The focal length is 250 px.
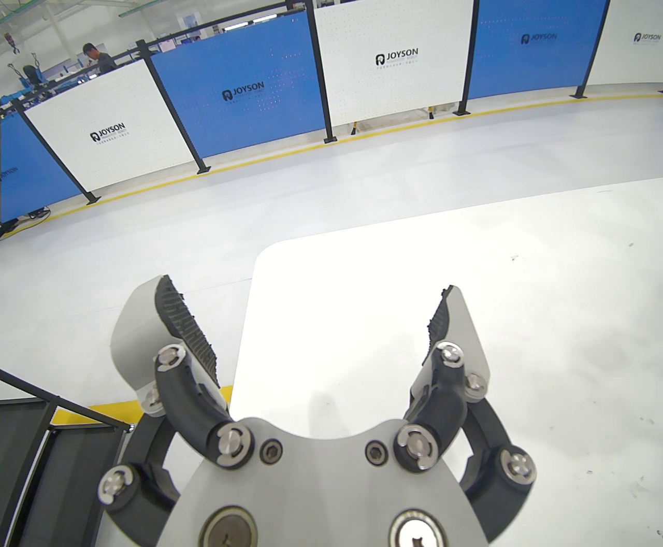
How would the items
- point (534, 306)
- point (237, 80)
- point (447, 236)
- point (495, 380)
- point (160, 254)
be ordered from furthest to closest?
point (237, 80) → point (160, 254) → point (447, 236) → point (534, 306) → point (495, 380)

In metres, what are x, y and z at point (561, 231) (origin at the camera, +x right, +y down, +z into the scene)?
(0.360, -0.073, 0.353)

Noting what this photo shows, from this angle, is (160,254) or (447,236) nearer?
(447,236)

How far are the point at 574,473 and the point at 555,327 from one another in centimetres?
14.7

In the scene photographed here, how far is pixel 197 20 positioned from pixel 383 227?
9.898ft

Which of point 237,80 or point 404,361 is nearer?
point 404,361

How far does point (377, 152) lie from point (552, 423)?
245.5cm

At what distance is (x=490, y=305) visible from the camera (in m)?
0.297

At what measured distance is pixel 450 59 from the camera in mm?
2175

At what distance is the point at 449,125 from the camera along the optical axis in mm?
2410

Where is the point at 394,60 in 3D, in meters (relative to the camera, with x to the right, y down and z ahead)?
(0.644, -1.978, 2.129)

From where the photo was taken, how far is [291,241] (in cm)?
44.3

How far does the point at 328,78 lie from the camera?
218.2 cm

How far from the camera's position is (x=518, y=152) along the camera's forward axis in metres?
1.860

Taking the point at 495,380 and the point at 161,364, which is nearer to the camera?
the point at 161,364

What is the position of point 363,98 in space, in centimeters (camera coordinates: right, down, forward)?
(39.5, -175.7, 232.7)

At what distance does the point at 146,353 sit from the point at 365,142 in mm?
2791

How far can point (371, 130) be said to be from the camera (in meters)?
2.598

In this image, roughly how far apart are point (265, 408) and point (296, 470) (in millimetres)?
233

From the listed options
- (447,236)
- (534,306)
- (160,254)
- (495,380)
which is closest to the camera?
(495,380)

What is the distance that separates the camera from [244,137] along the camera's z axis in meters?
2.512

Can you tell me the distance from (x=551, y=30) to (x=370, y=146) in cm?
219.1

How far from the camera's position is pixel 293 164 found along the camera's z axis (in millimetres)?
2365
